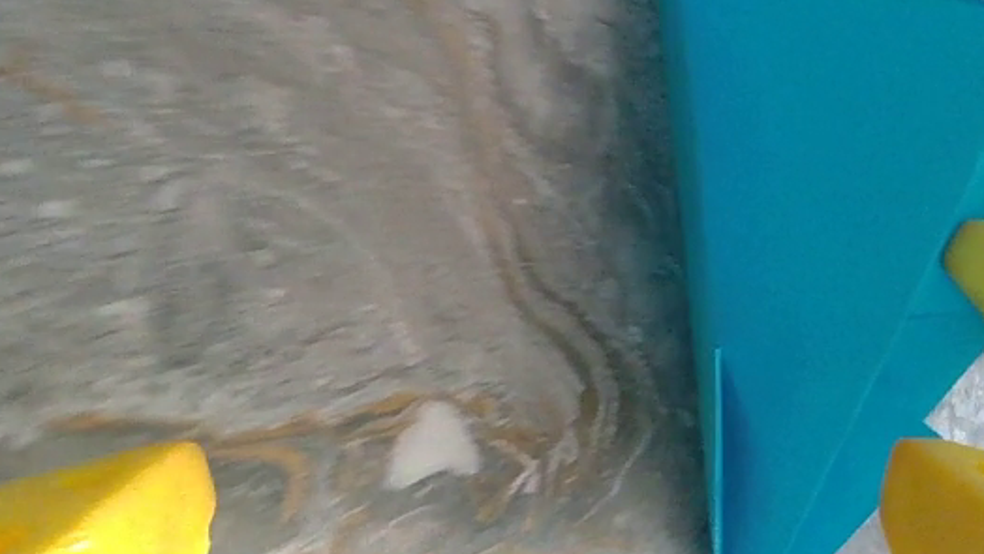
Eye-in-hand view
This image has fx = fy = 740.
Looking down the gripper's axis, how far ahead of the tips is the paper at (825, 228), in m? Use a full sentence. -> In the gripper's forward direction, the gap from the tips to the paper at (825, 228) measures 0.085 meters.
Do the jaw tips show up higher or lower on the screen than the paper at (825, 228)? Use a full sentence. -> In the image, the jaw tips appear lower than the paper at (825, 228).
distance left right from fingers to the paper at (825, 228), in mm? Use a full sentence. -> Centering the tool tip on the paper at (825, 228) calls for a sideways translation of 66 millimeters right.
